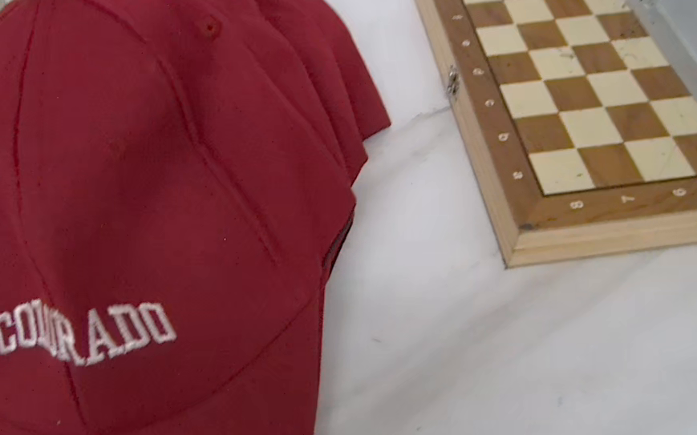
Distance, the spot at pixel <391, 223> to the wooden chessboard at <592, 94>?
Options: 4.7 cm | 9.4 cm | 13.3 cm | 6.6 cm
13.3 cm
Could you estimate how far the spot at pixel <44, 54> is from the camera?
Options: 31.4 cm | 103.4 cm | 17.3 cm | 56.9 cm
17.3 cm
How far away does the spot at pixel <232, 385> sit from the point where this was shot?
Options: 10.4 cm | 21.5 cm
21.5 cm
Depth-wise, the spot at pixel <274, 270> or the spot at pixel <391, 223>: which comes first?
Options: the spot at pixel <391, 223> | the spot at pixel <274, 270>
the spot at pixel <274, 270>
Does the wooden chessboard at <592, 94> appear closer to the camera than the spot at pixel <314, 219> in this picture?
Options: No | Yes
No
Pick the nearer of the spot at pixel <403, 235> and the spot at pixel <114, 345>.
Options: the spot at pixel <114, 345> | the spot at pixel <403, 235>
the spot at pixel <114, 345>
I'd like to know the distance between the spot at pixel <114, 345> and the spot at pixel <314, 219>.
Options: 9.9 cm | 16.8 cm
9.9 cm
